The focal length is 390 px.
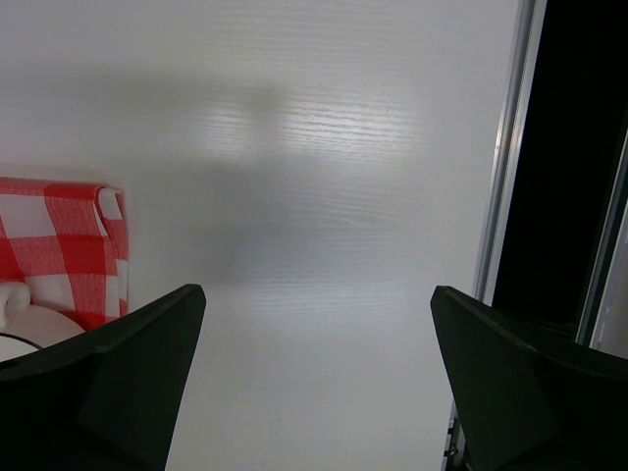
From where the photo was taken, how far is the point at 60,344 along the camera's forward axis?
0.297 feet

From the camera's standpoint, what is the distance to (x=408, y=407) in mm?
362

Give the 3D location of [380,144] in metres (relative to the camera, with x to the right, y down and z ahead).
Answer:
(0.044, -0.071, 0.285)

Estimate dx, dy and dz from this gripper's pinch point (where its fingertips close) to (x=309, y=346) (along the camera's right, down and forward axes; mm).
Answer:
(-7, 69, 179)

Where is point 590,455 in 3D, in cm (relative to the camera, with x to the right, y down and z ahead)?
(4.4, 3.5, 6.3)

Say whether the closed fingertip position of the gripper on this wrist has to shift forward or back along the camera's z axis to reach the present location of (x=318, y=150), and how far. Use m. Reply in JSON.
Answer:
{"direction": "forward", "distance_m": 0.131}

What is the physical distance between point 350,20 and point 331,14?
0.045ft

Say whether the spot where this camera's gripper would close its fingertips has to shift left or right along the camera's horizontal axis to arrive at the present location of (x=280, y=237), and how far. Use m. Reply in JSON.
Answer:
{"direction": "left", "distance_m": 0.029}

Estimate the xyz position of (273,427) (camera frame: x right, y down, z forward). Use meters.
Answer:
(-0.043, 0.170, 0.348)

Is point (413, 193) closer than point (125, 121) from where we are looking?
No

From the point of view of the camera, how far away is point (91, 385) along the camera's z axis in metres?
0.081

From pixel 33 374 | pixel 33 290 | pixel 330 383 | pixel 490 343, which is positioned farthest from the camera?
pixel 330 383

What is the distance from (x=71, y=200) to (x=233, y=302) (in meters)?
0.133

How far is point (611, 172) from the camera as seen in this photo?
0.363 m

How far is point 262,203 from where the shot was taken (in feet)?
0.939

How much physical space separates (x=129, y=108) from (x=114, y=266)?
113 millimetres

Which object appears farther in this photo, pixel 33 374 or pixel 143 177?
pixel 143 177

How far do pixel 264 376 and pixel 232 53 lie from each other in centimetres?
25.3

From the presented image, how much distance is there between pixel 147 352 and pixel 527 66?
322 millimetres

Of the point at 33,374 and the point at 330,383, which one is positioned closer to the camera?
the point at 33,374

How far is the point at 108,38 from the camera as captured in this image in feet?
0.793

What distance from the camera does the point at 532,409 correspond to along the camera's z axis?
76 mm

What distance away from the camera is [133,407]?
9.8 centimetres

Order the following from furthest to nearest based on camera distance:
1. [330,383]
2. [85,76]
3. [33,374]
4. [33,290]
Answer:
1. [330,383]
2. [33,290]
3. [85,76]
4. [33,374]

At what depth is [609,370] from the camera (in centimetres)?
6.4

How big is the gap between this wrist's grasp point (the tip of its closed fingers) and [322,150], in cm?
15.8

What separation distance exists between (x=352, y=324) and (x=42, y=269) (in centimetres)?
23.6
